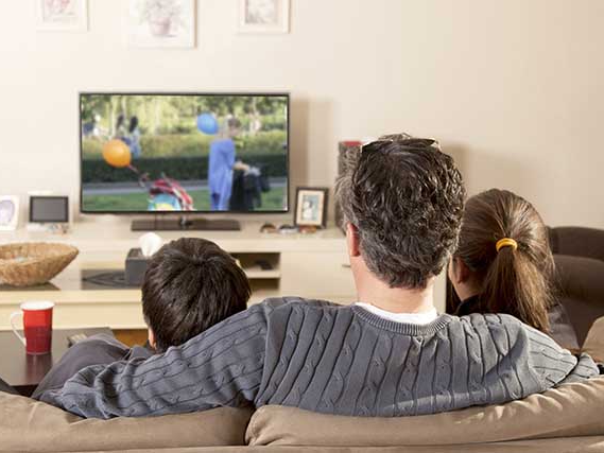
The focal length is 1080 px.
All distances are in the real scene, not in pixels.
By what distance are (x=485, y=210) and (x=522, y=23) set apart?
349 cm

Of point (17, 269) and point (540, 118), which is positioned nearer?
point (17, 269)

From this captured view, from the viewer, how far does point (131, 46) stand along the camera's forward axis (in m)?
5.54

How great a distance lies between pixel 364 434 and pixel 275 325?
23cm

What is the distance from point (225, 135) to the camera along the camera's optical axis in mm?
5537

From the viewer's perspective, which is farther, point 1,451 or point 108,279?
point 108,279

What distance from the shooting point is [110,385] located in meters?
1.90

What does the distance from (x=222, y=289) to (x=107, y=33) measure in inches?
137

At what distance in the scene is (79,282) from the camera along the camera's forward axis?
4458 mm

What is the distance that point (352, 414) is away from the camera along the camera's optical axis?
5.92 ft

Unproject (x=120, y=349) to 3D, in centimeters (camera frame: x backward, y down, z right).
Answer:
(-263, 30, -44)

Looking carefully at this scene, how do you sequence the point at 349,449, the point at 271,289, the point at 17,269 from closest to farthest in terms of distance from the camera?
the point at 349,449 < the point at 17,269 < the point at 271,289

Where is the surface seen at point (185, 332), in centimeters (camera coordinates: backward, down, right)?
(-232, 23, -25)

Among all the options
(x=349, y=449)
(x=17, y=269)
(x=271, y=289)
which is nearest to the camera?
(x=349, y=449)

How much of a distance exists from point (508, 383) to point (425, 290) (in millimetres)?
216

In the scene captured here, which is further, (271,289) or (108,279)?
(271,289)

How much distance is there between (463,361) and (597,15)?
4.36m

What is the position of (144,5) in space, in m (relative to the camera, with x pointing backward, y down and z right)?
(-5.50, -1.12, -0.80)

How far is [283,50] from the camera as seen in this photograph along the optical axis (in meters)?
5.62

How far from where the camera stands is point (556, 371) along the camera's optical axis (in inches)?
76.5

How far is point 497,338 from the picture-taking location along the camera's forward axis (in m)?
1.90

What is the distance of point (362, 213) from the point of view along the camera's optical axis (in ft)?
6.05

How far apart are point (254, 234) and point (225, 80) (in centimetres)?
84
